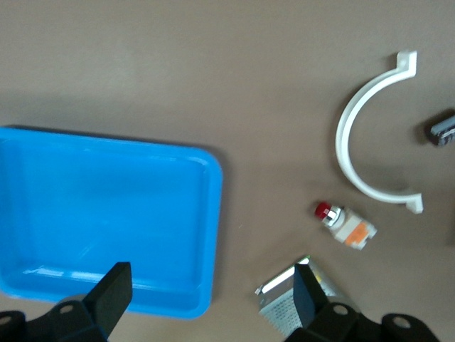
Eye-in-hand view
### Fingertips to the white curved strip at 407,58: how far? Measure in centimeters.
31.2

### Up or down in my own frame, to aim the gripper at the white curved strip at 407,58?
up

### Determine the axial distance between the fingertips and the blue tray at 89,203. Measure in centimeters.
23.2

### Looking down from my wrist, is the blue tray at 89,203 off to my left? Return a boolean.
True

